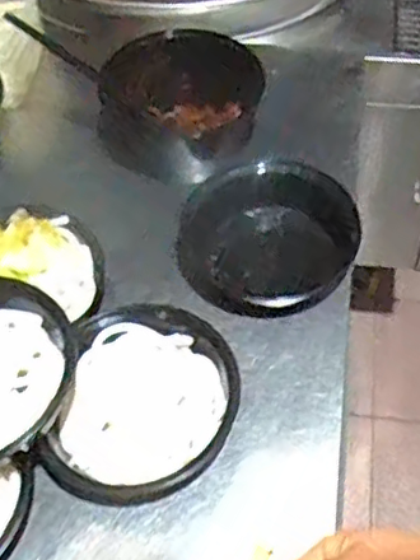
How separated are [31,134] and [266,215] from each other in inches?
13.04

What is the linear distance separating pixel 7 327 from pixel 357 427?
3.539ft

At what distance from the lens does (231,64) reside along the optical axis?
2.783 ft

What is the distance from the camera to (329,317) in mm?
703

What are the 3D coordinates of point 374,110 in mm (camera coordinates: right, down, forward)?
(238, -245, 1065)

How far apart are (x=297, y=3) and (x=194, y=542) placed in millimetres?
776

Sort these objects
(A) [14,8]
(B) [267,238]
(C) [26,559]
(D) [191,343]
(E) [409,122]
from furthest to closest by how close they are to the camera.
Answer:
(E) [409,122], (A) [14,8], (B) [267,238], (D) [191,343], (C) [26,559]

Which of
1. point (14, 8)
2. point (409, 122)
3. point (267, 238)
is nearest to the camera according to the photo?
point (267, 238)

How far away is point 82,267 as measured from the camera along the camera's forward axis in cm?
73.1

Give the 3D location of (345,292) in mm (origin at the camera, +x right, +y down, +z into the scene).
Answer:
(135, 12, 734)

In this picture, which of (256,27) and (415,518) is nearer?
(256,27)

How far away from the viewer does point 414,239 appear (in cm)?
126.4

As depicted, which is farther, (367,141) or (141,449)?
(367,141)

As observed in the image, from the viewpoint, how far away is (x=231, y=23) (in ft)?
3.465

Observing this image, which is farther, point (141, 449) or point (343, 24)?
point (343, 24)

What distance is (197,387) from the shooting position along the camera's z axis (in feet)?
2.107

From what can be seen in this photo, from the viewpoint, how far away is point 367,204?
121.5cm

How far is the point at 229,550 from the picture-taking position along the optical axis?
59.6 cm

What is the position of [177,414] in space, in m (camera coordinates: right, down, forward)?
(-0.027, 0.115, 0.639)

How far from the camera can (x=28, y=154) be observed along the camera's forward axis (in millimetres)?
912

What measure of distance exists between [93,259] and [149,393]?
0.167 metres

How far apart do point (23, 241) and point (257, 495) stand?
32.5 cm

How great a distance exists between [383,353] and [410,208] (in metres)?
0.613
